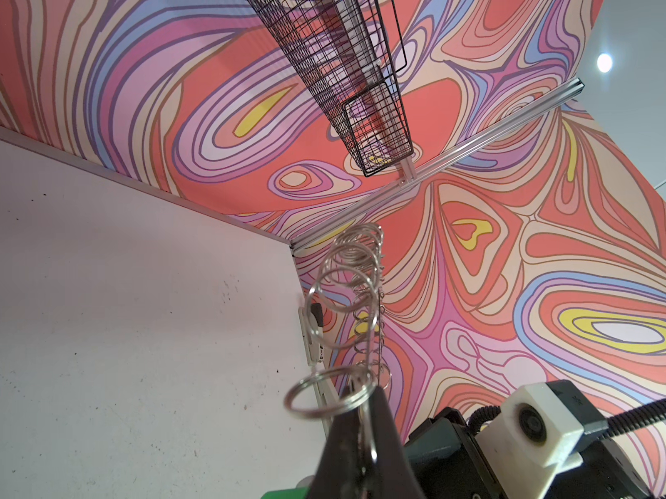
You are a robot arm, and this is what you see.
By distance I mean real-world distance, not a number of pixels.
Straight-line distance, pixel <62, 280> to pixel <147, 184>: 0.24 m.
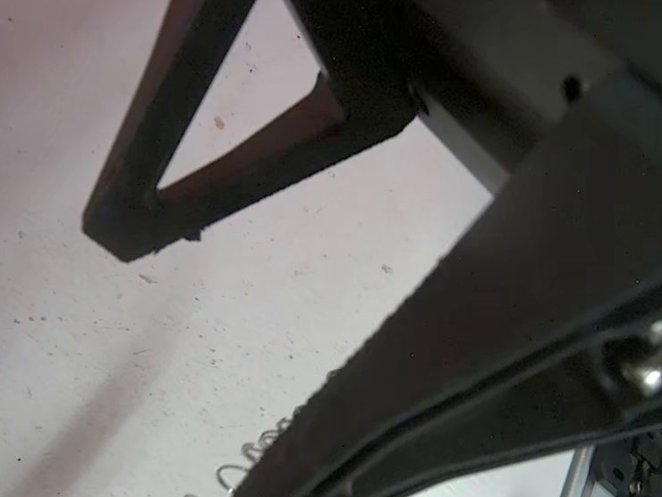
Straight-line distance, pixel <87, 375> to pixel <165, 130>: 0.22 m.
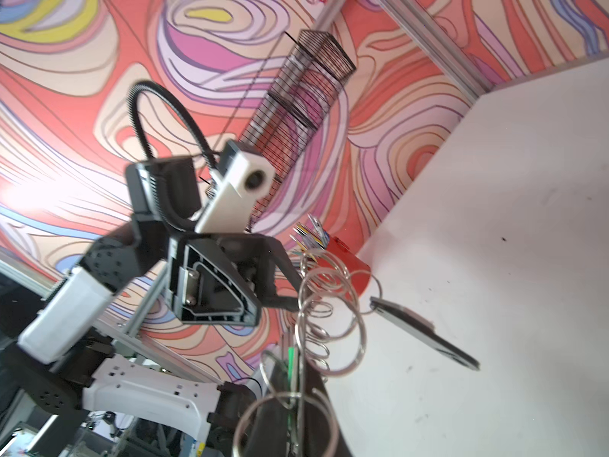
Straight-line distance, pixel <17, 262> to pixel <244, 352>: 0.63 m.
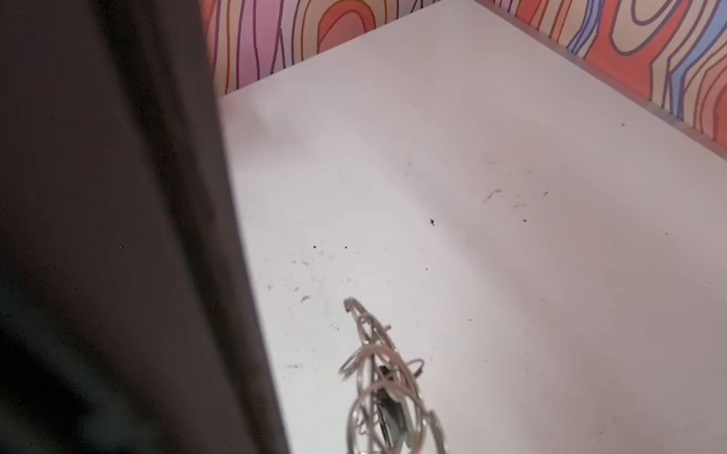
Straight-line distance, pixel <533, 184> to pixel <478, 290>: 0.13 m.
